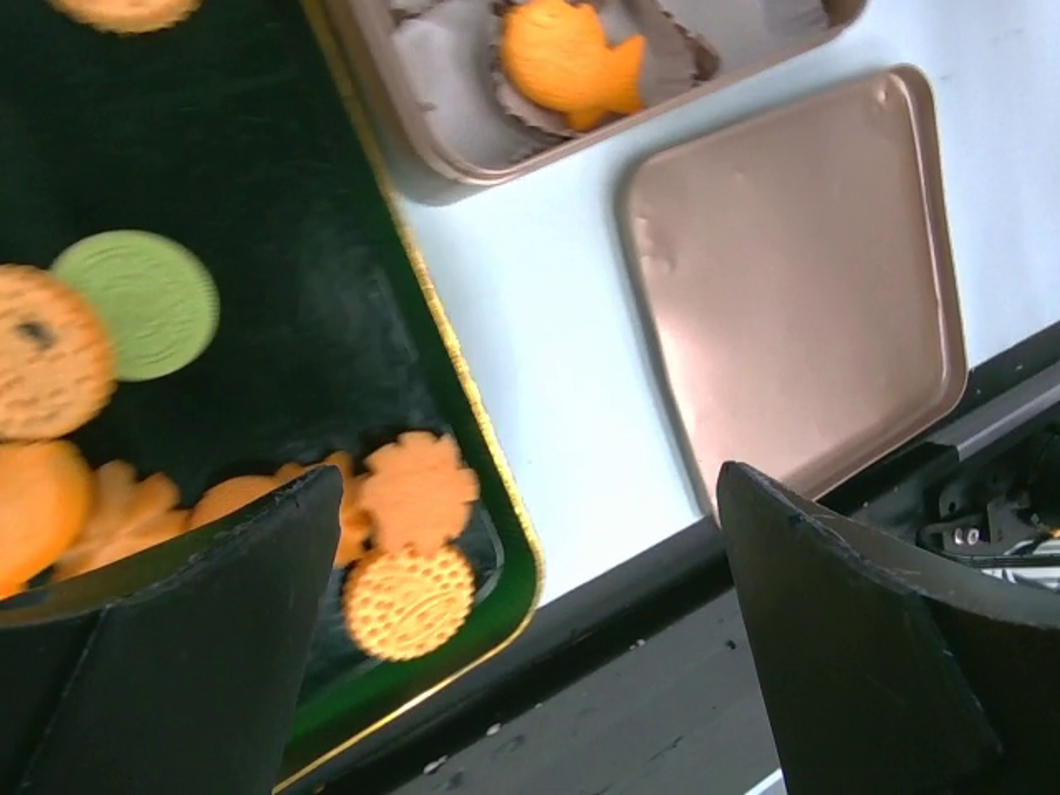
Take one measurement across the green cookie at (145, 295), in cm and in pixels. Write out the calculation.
Actual size ≈ 4.4 cm
Edge pixels: (107, 232), (186, 364)
Apparent size = √((186 − 107)² + (364 − 232)²) = 154 px
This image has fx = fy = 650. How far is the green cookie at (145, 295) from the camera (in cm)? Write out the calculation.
Distance = focal length × actual size ÷ apparent size = 650 × 4.4 ÷ 154 = 18.6 cm
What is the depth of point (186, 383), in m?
0.210
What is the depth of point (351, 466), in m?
0.234
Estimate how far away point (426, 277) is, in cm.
21.7
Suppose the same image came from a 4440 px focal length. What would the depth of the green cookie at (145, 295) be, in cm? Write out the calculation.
Distance = focal length × actual size ÷ apparent size = 4440 × 4.4 ÷ 154 = 126.9 cm
